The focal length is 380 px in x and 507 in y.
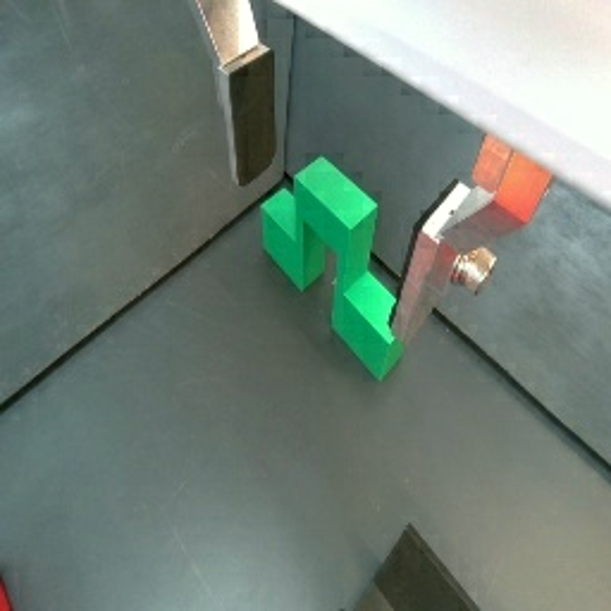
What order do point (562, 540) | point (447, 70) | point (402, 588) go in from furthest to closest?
point (562, 540)
point (402, 588)
point (447, 70)

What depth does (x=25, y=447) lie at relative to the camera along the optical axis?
0.974ft

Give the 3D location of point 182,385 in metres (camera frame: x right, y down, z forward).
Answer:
(-0.101, 0.050, 0.324)

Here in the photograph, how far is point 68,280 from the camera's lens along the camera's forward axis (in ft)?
1.072

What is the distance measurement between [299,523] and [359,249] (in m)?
0.162

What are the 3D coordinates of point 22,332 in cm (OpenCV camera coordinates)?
(-23.3, 1.6, 31.2)

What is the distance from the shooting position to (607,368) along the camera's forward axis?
11.14 inches

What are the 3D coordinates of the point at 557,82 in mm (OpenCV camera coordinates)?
(42, -28, 60)

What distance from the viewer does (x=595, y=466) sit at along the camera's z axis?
0.294 metres

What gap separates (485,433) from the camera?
0.306m

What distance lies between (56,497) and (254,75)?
0.904 ft

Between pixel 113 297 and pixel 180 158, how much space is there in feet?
0.398

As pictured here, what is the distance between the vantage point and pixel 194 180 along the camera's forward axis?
0.383m

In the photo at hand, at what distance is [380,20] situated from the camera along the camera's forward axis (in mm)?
74

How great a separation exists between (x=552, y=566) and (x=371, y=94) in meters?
0.341

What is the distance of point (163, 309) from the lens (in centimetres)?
36.2

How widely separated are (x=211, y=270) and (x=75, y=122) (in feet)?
0.503

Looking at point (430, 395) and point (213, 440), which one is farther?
point (430, 395)

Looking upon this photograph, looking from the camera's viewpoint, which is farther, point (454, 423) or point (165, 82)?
point (165, 82)

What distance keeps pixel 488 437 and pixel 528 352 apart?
0.065m

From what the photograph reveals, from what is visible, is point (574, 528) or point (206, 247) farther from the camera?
point (206, 247)

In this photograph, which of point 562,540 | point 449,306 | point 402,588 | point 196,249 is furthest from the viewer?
point 196,249

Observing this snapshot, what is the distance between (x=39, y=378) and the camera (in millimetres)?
325
